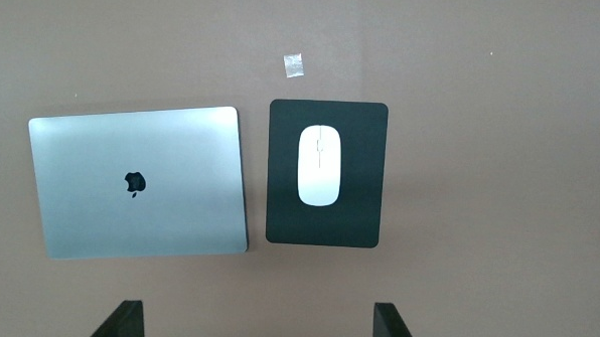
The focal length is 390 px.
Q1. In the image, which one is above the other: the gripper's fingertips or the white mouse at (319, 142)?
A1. The white mouse at (319, 142) appears above the gripper's fingertips in the image.

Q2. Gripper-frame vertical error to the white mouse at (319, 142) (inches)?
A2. For the arm to point straight at the white mouse at (319, 142), its up/down shift in the gripper frame is 2.3 in up.

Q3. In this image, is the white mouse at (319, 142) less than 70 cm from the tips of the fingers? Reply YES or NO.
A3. YES.

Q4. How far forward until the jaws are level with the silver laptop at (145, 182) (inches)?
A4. That'd be 15.7 in.

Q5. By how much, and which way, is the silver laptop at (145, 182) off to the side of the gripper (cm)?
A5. 19.0 cm left to line up with the silver laptop at (145, 182).

